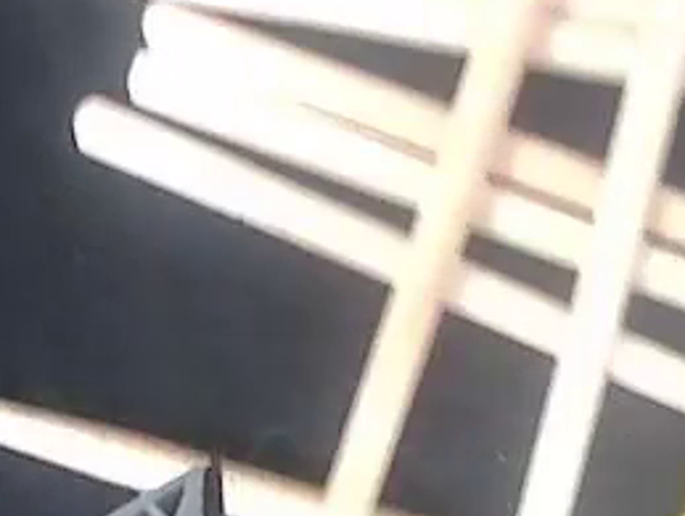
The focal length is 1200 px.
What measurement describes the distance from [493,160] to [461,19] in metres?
0.01

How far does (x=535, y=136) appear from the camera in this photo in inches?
5.37

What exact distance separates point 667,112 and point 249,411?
60 millimetres

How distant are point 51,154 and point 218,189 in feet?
0.07

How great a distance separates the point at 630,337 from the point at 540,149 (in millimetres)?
25

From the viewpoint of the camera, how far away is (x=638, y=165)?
131 mm

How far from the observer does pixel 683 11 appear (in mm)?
127

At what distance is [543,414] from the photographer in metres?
0.14

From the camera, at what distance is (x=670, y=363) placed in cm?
14.1

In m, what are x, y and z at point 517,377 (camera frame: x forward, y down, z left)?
(0.145, 0.014, -0.021)

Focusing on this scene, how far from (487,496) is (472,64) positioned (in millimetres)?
54

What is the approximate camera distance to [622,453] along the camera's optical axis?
0.15 metres

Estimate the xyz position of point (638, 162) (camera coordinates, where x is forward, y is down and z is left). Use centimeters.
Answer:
(13.1, -1.0, -3.2)

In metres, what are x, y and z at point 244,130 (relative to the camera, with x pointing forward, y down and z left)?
(0.136, -0.014, 0.011)

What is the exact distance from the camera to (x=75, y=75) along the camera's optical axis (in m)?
0.14

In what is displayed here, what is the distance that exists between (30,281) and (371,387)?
4.3cm

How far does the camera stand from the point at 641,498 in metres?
0.15

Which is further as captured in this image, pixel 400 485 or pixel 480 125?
pixel 400 485

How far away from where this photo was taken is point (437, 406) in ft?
0.48
